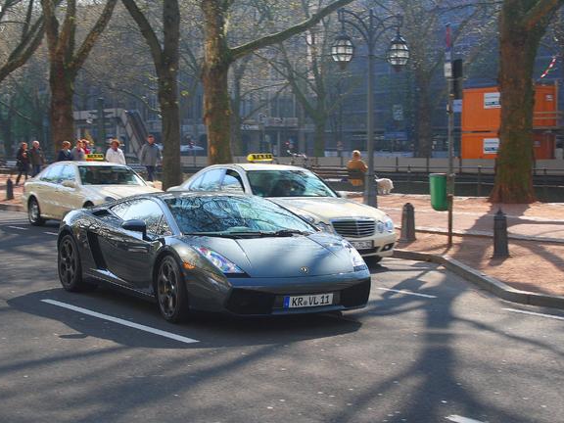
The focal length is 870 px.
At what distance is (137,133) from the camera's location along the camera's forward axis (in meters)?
41.7

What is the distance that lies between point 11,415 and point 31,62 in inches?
2495

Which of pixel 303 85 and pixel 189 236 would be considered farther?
pixel 303 85

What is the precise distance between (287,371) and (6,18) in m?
53.4

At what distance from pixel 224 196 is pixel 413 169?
3273 centimetres

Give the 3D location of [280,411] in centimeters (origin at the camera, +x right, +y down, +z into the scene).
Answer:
(-1, 128, 554)

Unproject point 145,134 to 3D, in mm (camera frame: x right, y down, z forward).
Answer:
(-6419, -3612, 40711)

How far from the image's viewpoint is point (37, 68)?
66.4 metres

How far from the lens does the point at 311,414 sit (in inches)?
215

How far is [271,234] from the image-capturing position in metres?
8.79

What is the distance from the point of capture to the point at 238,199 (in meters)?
9.61

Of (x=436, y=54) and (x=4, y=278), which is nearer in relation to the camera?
(x=4, y=278)

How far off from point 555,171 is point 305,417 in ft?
103

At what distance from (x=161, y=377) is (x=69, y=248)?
4.52m

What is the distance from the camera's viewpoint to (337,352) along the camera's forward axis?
23.9 ft

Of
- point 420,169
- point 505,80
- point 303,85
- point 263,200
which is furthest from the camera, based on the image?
point 303,85

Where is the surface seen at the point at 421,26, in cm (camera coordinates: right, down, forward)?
(687, -909, 4280)

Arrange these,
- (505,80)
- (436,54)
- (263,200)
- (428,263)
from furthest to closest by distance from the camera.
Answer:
(436,54), (505,80), (428,263), (263,200)

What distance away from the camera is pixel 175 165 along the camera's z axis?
2529 cm

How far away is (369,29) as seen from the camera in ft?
71.1

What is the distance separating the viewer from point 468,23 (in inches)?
1637

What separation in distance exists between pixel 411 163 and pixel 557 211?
20433mm

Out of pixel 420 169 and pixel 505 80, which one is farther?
pixel 420 169
